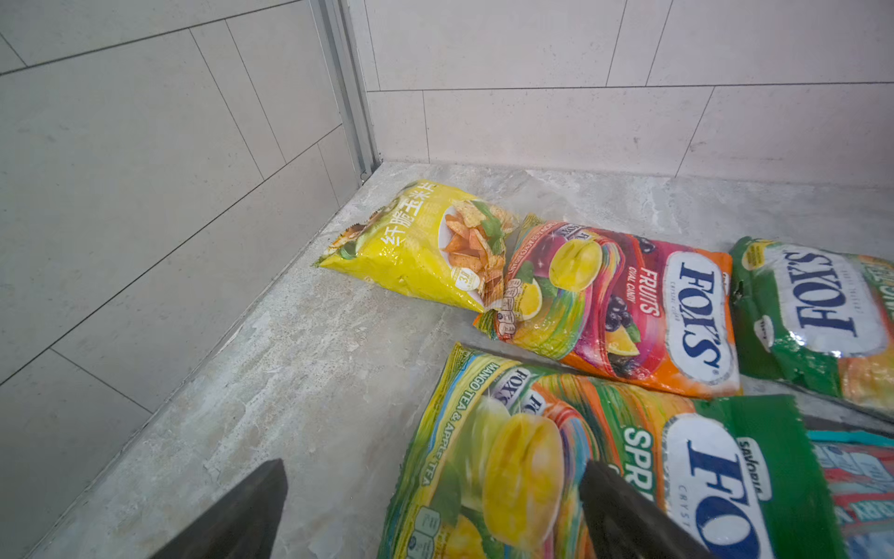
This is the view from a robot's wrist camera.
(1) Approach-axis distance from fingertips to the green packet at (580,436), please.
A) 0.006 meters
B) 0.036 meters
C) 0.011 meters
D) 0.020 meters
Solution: B)
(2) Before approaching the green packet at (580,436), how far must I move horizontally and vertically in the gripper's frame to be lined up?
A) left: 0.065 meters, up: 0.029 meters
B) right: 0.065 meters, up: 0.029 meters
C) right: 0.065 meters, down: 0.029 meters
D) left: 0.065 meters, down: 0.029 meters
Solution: C)
